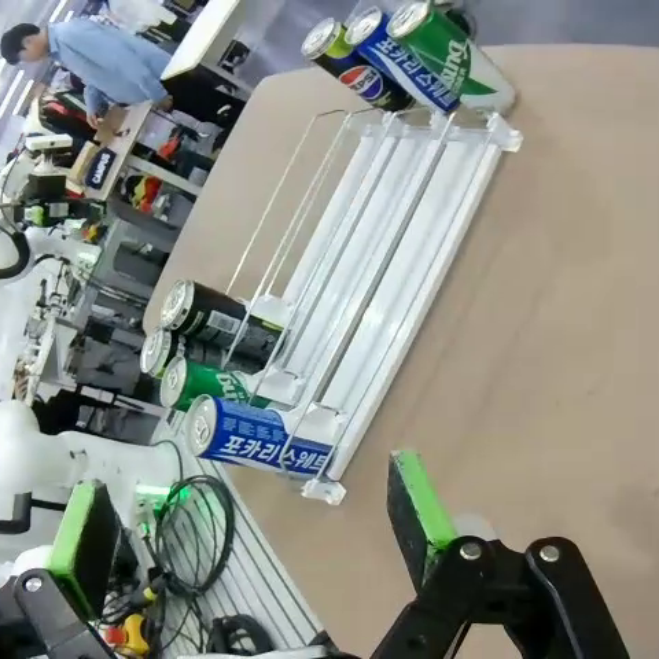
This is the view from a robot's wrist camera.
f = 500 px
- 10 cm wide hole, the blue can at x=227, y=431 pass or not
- yes
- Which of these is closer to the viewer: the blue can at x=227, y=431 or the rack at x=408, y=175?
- It looks like the blue can is nearer.
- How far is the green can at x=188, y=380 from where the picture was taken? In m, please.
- Roughly 0.451 m from the viewpoint.
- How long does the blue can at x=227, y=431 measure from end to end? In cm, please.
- I'd guess 12.9 cm.
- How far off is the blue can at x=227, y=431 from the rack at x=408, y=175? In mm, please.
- Roughly 317 mm.
